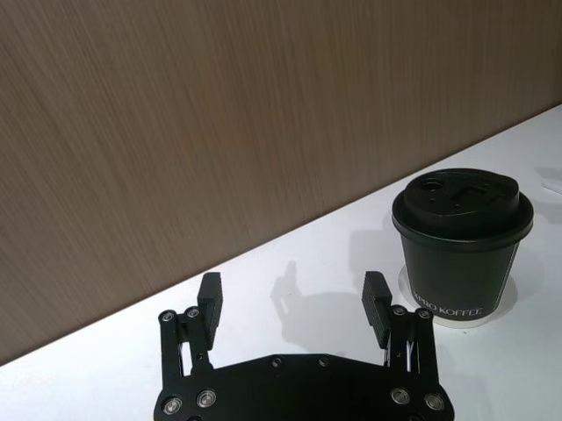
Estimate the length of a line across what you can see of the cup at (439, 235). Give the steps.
True span ≈ 8.5 cm
Edges: (392, 215), (510, 265)
Span in pixels = sqrt((510 - 392)^2 + (265 - 215)^2) = 128 px
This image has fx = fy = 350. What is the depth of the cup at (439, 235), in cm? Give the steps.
Distance from the camera = focal length * true span / span in pixels = 350 * 8.5 / 128 = 23.2 cm
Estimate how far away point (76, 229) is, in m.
0.33
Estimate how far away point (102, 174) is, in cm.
32.1
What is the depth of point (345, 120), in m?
0.42
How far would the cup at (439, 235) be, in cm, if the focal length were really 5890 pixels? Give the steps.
Distance from the camera = focal length * true span / span in pixels = 5890 * 8.5 / 128 = 391.1 cm
